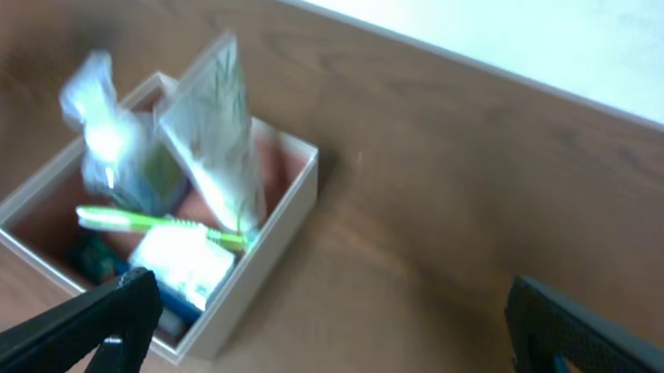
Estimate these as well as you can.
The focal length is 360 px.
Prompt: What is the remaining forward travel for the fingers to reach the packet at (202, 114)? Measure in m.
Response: 0.146m

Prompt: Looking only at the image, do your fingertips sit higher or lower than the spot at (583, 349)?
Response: higher

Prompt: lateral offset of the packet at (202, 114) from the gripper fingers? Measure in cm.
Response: left by 7.8cm

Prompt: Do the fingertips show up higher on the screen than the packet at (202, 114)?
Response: no

